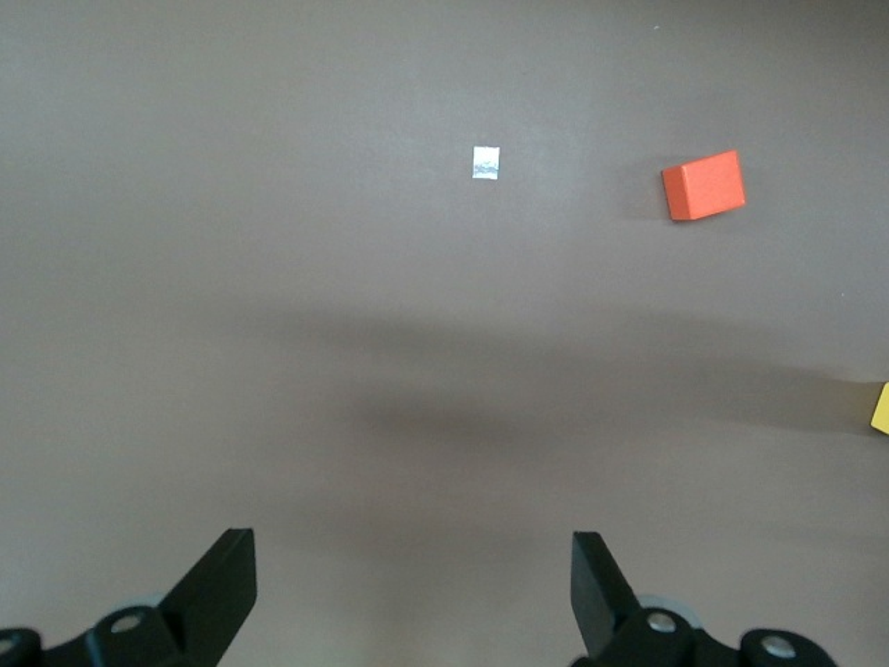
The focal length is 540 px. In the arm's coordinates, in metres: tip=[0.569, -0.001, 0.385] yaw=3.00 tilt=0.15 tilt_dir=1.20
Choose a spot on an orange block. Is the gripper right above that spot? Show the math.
Orange block: at (704, 186)
Where the gripper would land: (451, 312)
Gap right in the image ~ 0.223 m
Gap up in the image ~ 0.118 m
Image right, in the arm's axes = (cos(yaw), sin(yaw)) = (cos(3.00), sin(3.00)) = (-0.990, 0.141)
Image up, in the arm's axes = (-sin(yaw), cos(yaw)) = (-0.141, -0.990)
Move = gap right * image right + gap up * image up = 0.223 * (-0.990, 0.141) + 0.118 * (-0.141, -0.990) = (-0.237, -0.085) m
Target = tip + move = (0.569, -0.001) + (-0.237, -0.085) = (0.332, -0.086) m
Length of the move = sqrt((-0.237)**2 + (-0.085)**2) = 0.252 m
Lined up (within 0.02 m)? 0.252 >= 0.02, so no
